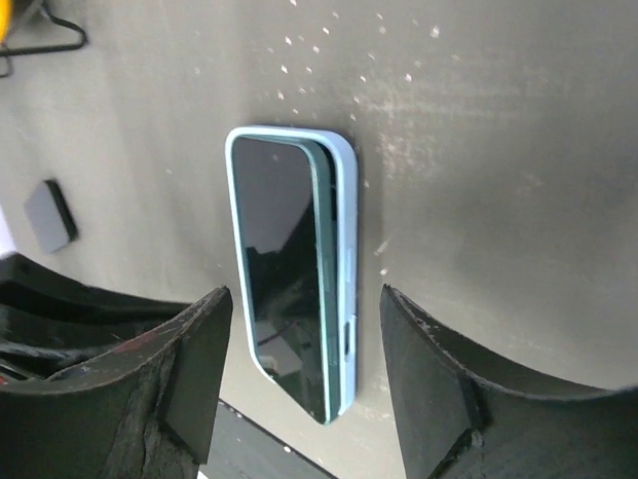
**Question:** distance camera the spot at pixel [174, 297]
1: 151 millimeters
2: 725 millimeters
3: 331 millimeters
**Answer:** 3

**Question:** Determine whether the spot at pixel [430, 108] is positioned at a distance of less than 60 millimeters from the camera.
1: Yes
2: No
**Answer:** 2

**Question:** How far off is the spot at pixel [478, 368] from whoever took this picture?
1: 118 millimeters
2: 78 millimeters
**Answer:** 2

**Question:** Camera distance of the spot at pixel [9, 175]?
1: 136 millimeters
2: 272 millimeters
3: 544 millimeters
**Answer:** 3

